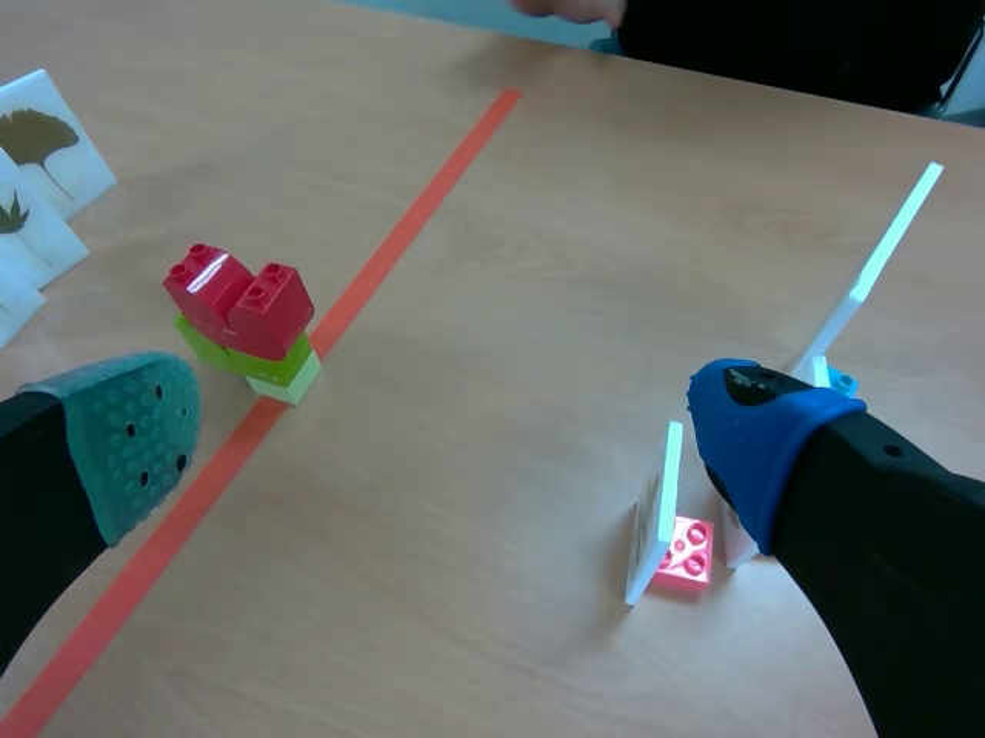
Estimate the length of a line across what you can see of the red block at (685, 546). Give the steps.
True size ≈ 3.7 cm
Endpoints: (678, 589), (691, 518)
Size in the image = √((691 - 678)² + (589 - 518)²) = 72 px
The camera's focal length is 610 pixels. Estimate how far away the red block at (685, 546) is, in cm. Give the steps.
Distance from the camera = focal length · true size / size in the image = 610 · 3.7 / 72 = 31.3 cm
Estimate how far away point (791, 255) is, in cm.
44.7
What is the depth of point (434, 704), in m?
0.288
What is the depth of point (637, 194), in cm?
48.7
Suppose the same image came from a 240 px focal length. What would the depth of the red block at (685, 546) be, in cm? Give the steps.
Distance from the camera = focal length · true size / size in the image = 240 · 3.7 / 72 = 12.3 cm
